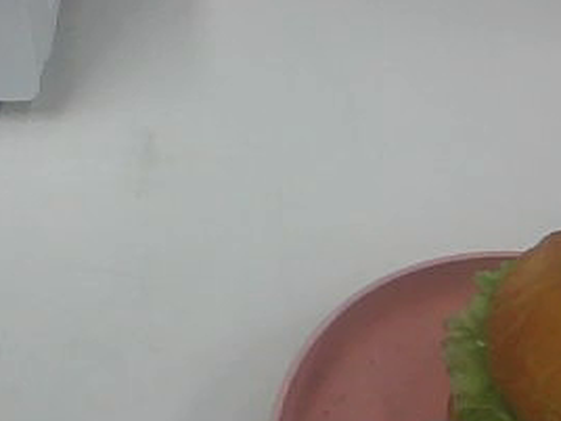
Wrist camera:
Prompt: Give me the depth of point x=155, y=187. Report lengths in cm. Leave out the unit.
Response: 49.3

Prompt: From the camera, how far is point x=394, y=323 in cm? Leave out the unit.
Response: 42.5

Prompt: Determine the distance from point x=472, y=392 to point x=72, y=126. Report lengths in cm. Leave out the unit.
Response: 25.4

